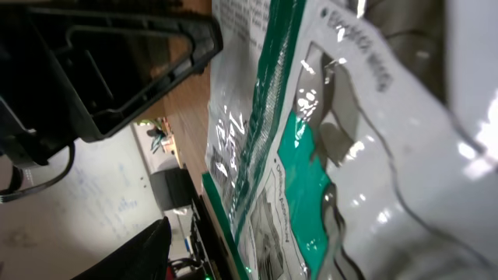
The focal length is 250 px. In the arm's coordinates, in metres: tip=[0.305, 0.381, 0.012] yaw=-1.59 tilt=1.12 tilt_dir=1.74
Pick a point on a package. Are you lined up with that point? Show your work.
Package: at (332, 183)
Going straight down, the gripper lands at: (306, 206)
Offset right in the image ≈ 0.011 m
Offset up in the image ≈ 0.022 m
Image right, in the arm's axes = (cos(yaw), sin(yaw)) = (cos(-1.59), sin(-1.59)) = (-0.019, -1.000)
Image up, in the arm's axes = (-sin(yaw), cos(yaw)) = (1.000, -0.019)
Move = offset right × image right + offset up × image up = 0.011 × (-0.019, -1.000) + 0.022 × (1.000, -0.019) = (0.022, -0.011) m
New position = tip + move = (0.305, 0.381) + (0.022, -0.011) = (0.327, 0.370) m
Length of the move = √(0.022² + (-0.011)²) = 0.025 m
Lined up (within 0.02 m)? 0.025 ≥ 0.02, so no
